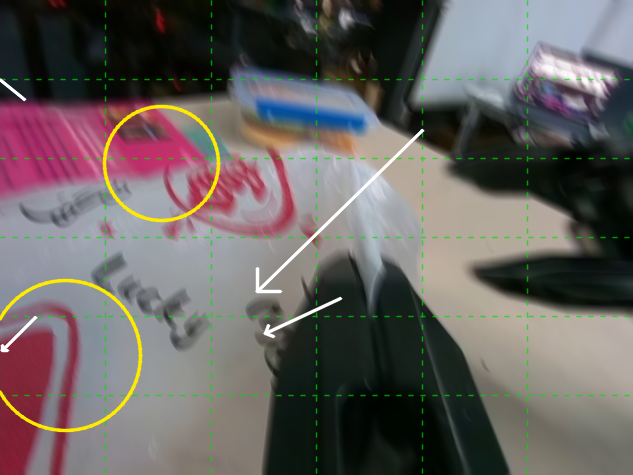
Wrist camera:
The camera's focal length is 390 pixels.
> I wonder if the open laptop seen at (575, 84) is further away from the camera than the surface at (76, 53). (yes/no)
yes
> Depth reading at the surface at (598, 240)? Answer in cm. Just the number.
16.3
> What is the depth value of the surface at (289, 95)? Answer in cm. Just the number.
53.0
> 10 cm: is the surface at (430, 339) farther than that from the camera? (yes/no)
no
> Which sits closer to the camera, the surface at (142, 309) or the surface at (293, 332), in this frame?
surface at (293, 332)
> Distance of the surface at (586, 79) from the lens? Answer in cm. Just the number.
129.5
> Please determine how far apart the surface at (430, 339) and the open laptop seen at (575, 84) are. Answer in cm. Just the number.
160.9
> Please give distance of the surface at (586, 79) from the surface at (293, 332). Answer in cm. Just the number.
162.5
